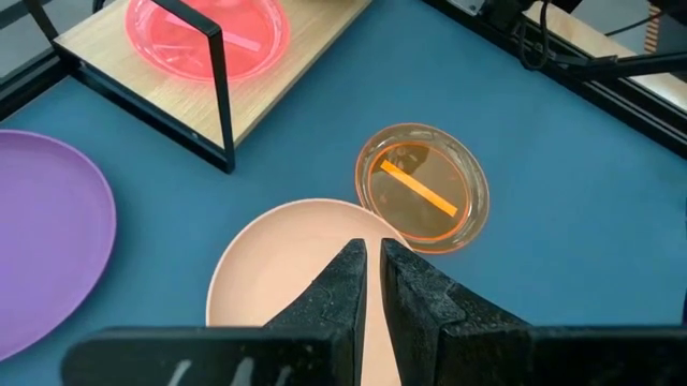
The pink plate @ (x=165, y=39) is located 35.3 cm from the end effector's fingertips.
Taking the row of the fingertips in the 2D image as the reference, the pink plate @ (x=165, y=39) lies above it.
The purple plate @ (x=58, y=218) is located 32.1 cm from the end effector's fingertips.
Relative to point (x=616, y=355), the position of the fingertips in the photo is higher.
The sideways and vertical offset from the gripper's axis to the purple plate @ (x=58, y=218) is 26.0 cm to the left and 6.4 cm down.
